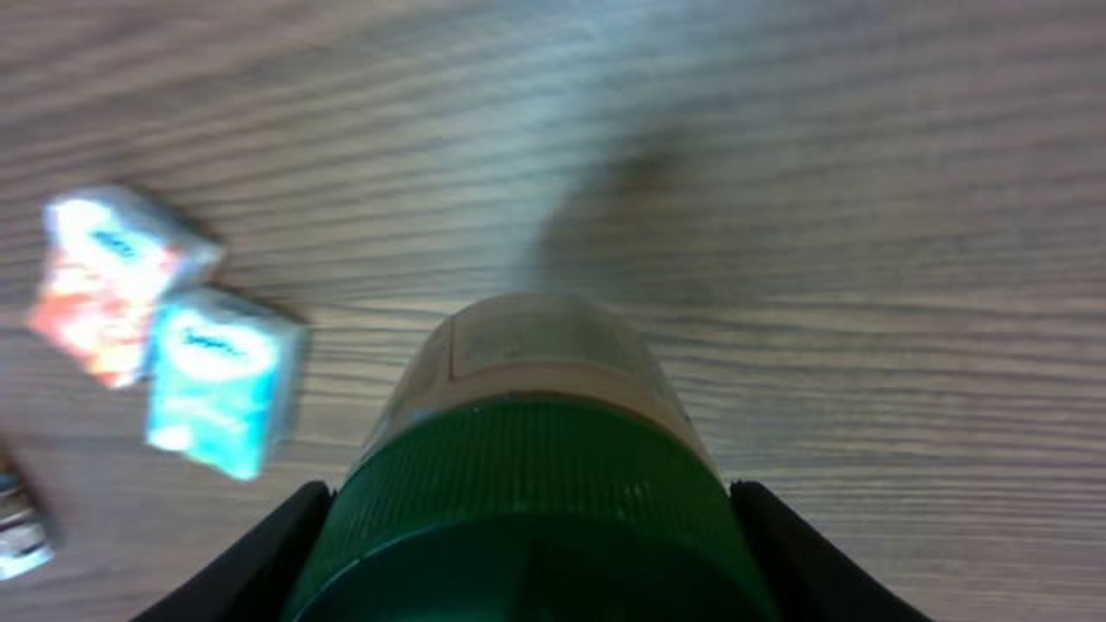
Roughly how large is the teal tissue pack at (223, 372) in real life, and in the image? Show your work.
Real span ≈ 7.6 cm
Opposite edges: (208, 463), (236, 298)
Apparent span = sqrt((236 - 208)^2 + (463 - 298)^2) = 167 px
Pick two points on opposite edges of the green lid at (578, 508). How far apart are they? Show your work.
Real span ≈ 5.3 cm
Opposite edges: (332, 508), (728, 508)
Apparent span = 728 - 332 = 396 px
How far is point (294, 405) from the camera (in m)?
0.268
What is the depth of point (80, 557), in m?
0.325
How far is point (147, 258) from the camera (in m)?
0.218
